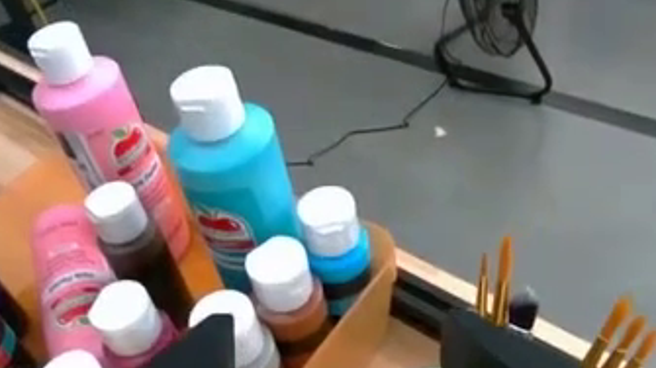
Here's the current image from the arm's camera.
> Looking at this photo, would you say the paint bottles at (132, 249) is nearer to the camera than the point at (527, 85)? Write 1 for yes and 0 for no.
1
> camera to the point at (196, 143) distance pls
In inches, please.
Looks like 10.8 in.
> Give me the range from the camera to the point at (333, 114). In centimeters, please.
Around 190.8 cm.
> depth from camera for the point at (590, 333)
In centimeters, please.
The camera is 125.7 cm from the point at (590, 333).
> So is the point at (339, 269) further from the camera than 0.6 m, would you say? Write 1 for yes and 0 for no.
0
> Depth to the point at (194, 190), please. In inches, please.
11.0 in from the camera.
